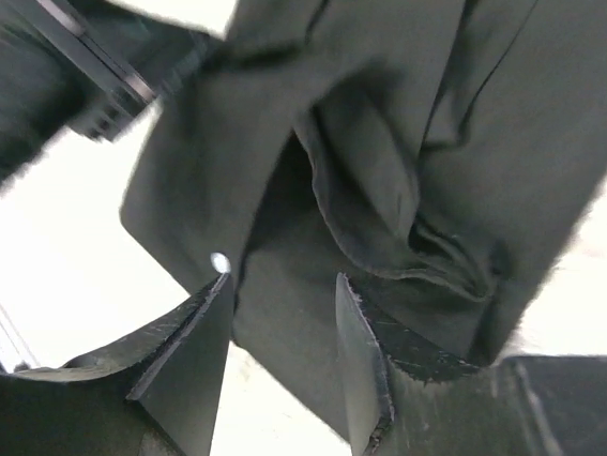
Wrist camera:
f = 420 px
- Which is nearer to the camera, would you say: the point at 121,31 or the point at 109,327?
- the point at 121,31
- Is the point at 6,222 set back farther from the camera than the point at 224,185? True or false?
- true
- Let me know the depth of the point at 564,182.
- 0.204 metres
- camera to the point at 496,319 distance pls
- 0.218 metres
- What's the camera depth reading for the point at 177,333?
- 0.092 metres
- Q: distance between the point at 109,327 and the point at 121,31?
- 0.301 metres
